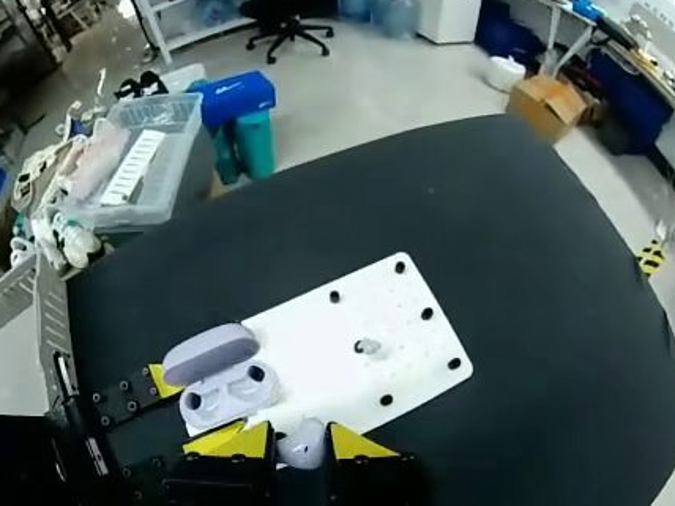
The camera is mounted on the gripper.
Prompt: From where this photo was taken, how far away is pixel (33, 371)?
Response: About 31.3 centimeters

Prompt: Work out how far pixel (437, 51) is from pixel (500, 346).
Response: About 258.2 centimeters

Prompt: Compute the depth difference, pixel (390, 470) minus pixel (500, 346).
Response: About -25.6 centimeters

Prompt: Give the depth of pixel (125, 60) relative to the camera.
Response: About 254.0 centimeters

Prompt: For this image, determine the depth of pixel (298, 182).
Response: About 45.1 centimeters

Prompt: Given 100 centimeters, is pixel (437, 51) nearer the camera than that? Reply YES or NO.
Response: NO

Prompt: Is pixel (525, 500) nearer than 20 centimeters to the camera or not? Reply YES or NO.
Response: NO

